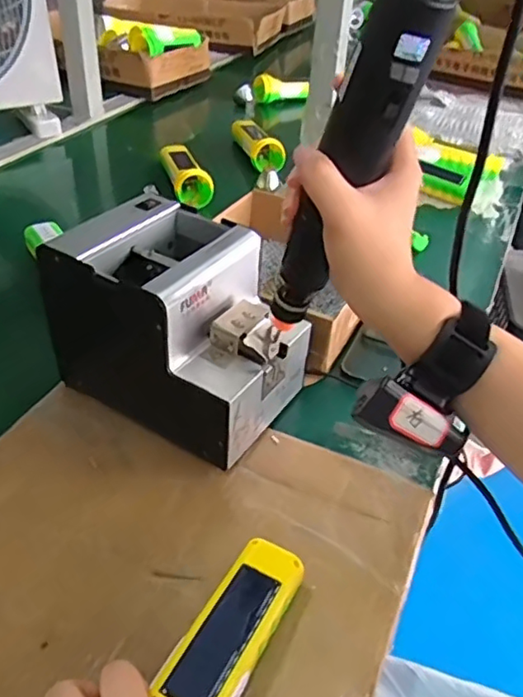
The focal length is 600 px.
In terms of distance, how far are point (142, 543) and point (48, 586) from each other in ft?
0.217

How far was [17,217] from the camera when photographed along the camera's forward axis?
1060 mm

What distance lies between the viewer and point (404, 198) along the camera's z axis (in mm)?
355

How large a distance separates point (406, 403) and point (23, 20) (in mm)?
893

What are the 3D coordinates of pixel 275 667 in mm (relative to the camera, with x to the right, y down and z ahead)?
(8, 195, 362)

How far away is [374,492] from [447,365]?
0.150m

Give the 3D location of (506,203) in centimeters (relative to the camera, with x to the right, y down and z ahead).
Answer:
(35.8, -21.2, 88.3)

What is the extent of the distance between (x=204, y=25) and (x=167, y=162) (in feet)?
2.141

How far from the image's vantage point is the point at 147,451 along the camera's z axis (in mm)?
487

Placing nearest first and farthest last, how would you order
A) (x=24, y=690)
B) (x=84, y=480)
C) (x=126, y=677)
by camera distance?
(x=126, y=677)
(x=24, y=690)
(x=84, y=480)

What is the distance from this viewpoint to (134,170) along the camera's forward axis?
1276 mm

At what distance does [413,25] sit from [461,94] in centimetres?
112.1

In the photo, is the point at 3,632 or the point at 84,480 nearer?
the point at 3,632

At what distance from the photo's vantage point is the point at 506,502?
51.8 cm

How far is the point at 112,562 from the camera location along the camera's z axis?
41.3 cm

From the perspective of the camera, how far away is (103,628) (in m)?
0.379

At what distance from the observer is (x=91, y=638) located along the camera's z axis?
0.373m

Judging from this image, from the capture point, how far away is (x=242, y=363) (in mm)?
464

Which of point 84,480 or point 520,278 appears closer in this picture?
point 84,480

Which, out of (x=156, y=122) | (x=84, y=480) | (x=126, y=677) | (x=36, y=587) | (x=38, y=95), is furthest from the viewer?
(x=156, y=122)

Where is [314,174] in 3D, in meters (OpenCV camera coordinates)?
(0.030, -0.096, 0.338)

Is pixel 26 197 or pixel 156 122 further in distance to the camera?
pixel 156 122

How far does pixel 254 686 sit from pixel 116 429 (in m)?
0.234
